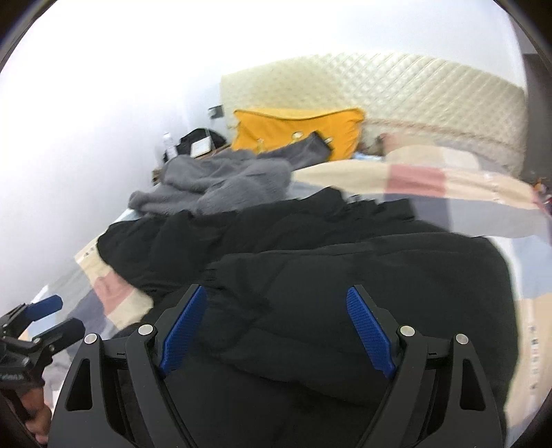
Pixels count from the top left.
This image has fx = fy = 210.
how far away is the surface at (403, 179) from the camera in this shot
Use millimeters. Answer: 490mm
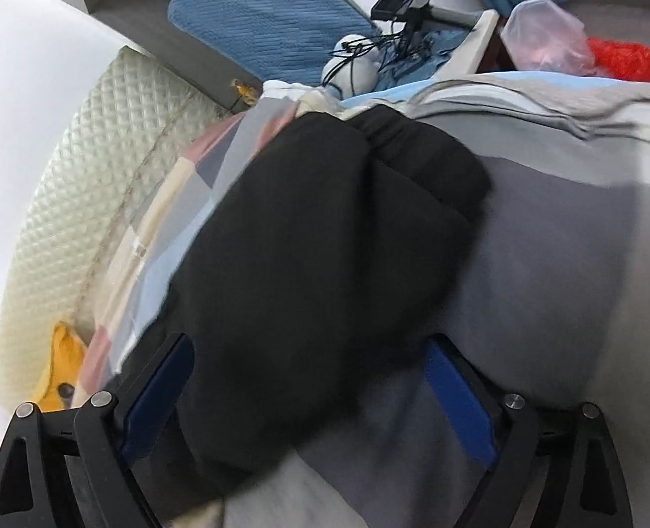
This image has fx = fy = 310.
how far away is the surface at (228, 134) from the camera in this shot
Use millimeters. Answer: 550mm
